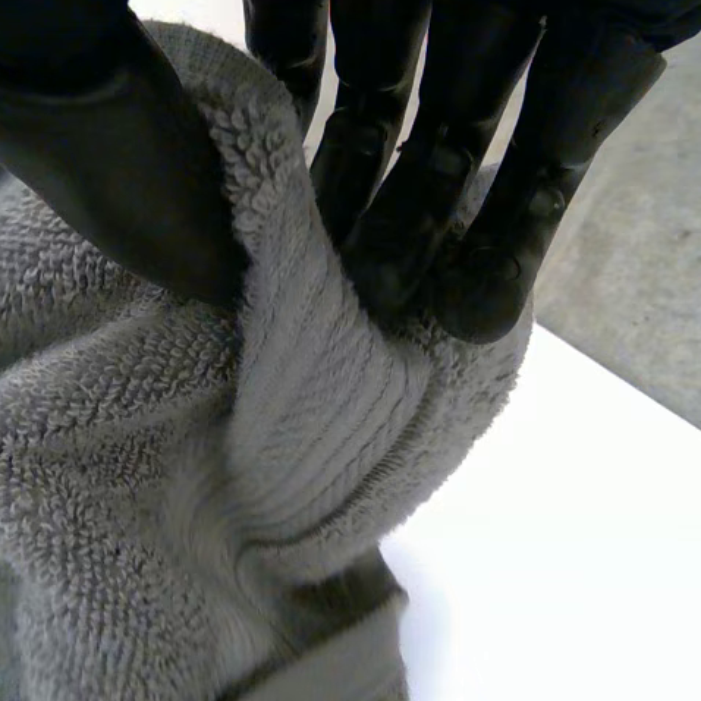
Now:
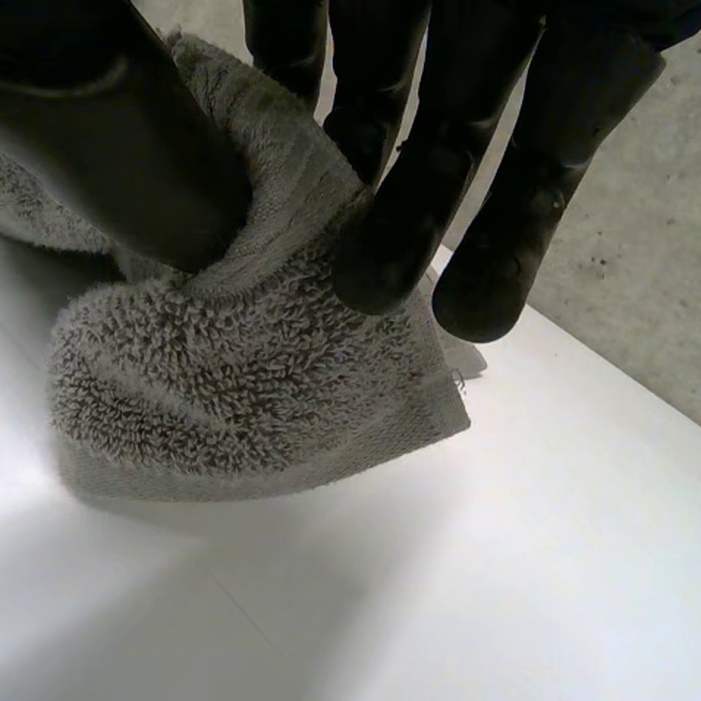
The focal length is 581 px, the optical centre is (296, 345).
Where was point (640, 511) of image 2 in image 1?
out of view
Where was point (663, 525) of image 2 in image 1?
out of view
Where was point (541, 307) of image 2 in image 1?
[682, 410]
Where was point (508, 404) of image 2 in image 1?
[649, 561]
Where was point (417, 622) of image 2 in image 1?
out of view
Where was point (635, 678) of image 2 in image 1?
out of view
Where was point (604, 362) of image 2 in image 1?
out of view
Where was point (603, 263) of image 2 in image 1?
out of view
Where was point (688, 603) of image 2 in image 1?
out of view
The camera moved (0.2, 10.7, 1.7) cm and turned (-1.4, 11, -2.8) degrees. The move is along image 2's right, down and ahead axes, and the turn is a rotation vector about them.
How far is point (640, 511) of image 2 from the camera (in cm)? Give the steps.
Match in image 1: out of view, so can't triangulate
Depth ≈ 38.5 cm
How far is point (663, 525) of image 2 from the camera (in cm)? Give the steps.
Match in image 1: out of view, so can't triangulate
Depth ≈ 38.2 cm
